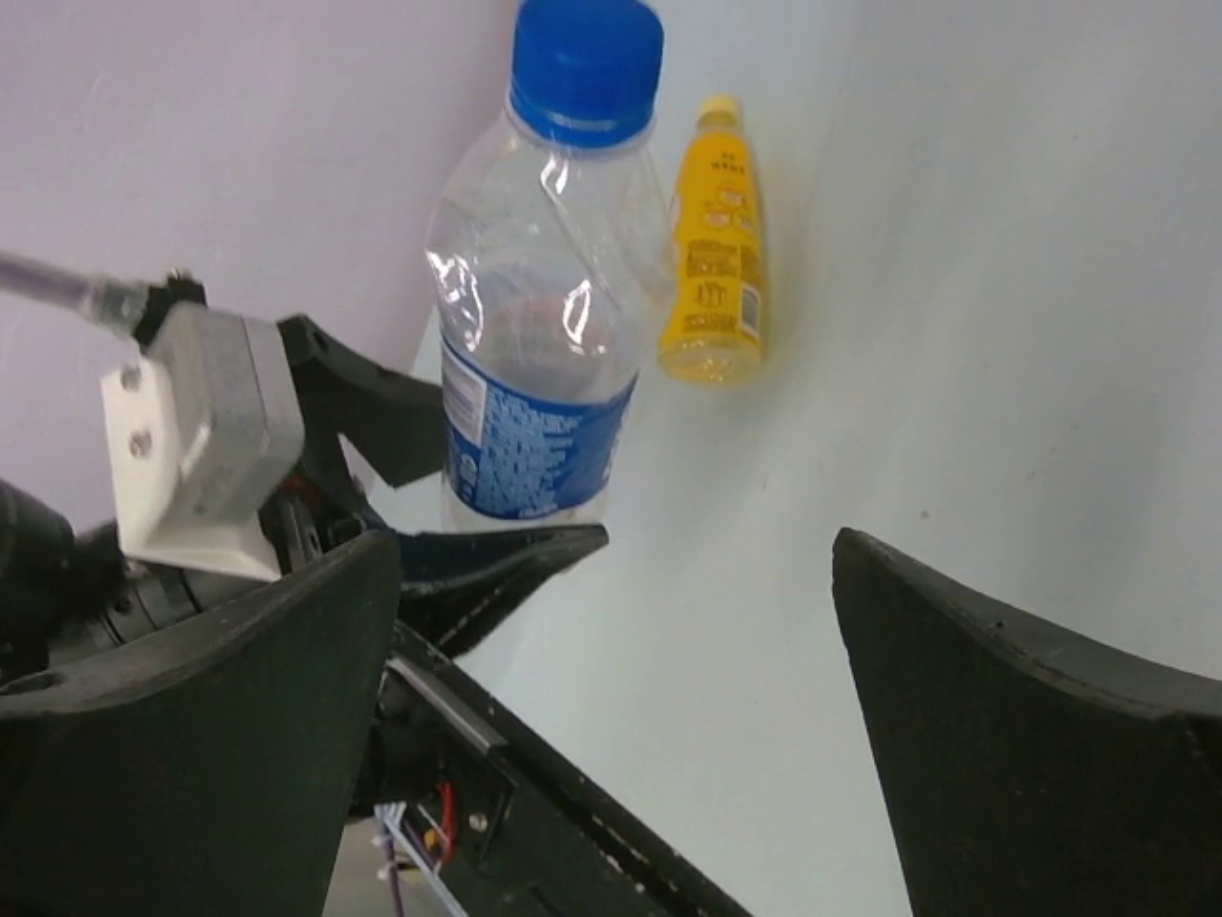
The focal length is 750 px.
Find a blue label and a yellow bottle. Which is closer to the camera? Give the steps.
Blue label: at (535, 451), depth ~ 22.0 cm
Yellow bottle: at (711, 249), depth ~ 47.6 cm
Depths: 22.0 < 47.6
Closer to the camera: blue label
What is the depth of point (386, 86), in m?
0.771
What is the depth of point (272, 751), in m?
0.097
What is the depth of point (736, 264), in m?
0.474
